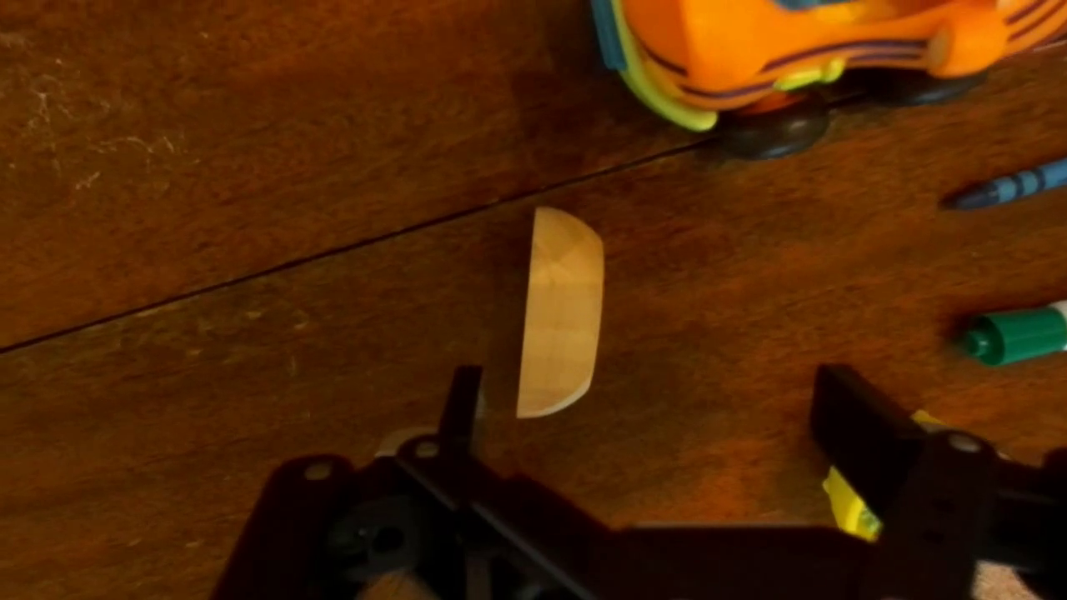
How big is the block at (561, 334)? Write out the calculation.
True span ≈ 6.3 cm
Edges: (554, 412), (572, 215)
Span in pixels = √((572 − 554)² + (412 − 215)²) = 198 px
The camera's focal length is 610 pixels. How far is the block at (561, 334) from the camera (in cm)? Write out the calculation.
Depth = focal length × true span ÷ span in pixels = 610 × 6.3 ÷ 198 = 19.4 cm
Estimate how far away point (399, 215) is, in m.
0.196
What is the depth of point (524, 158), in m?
0.190
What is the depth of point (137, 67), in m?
0.178
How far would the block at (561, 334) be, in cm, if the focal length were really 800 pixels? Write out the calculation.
Depth = focal length × true span ÷ span in pixels = 800 × 6.3 ÷ 198 = 25.5 cm
